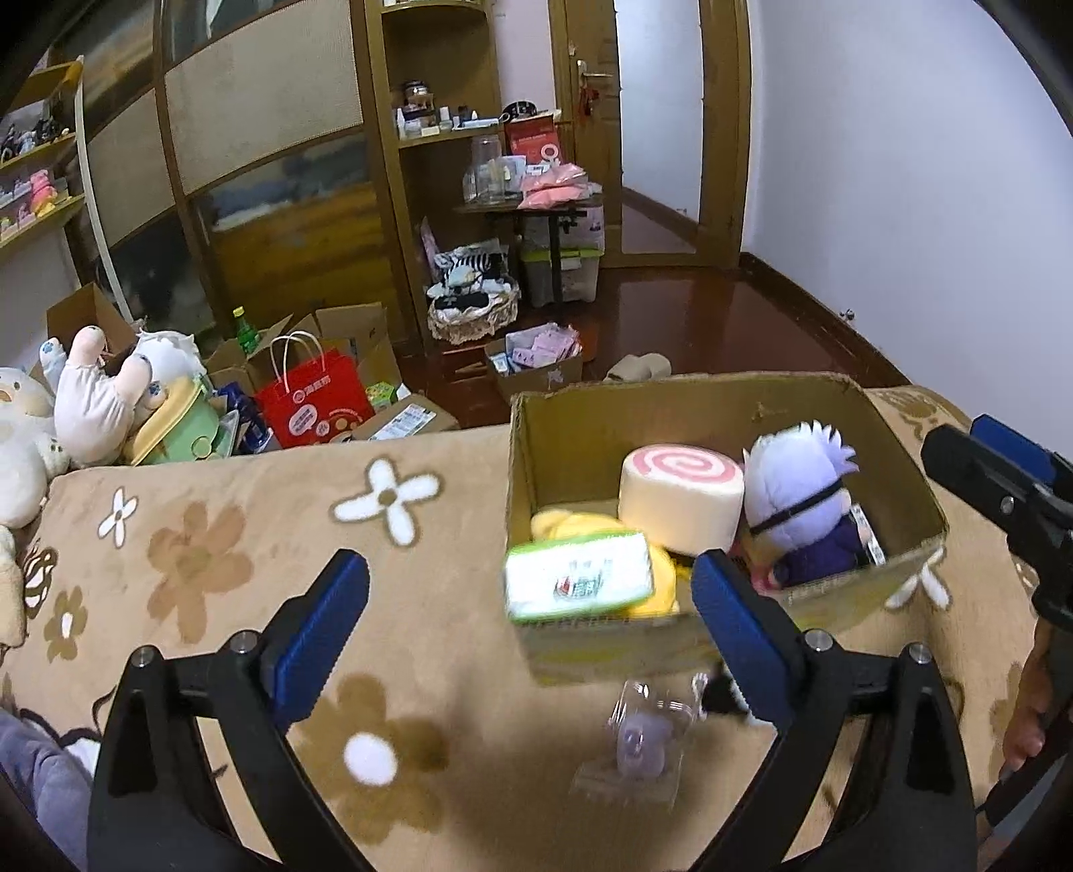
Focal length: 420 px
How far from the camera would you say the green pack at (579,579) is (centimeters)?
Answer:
14.0 cm.
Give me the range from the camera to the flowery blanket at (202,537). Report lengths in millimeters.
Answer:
304 mm.
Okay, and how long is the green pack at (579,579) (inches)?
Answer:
2.1 in.
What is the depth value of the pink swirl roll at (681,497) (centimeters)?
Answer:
22.8 cm.
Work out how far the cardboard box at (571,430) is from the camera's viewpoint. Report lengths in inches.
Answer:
10.3 in.
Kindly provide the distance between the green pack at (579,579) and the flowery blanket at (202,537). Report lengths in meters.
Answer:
0.382 m.
